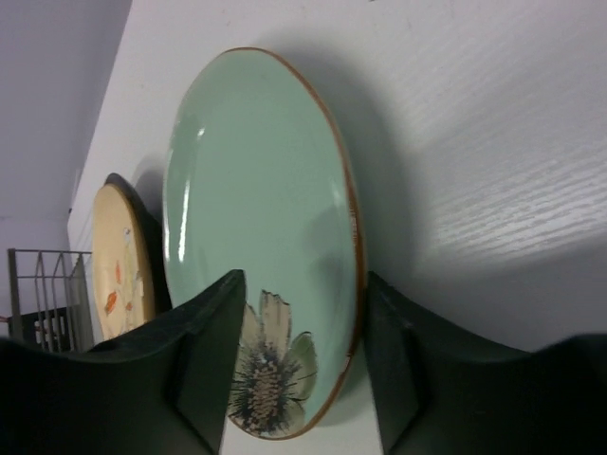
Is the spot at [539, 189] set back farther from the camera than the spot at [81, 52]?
no
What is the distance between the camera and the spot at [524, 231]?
10.2cm
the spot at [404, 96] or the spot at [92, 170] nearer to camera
the spot at [404, 96]
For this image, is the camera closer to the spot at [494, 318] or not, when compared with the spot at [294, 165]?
yes
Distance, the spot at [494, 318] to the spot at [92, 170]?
64.0cm
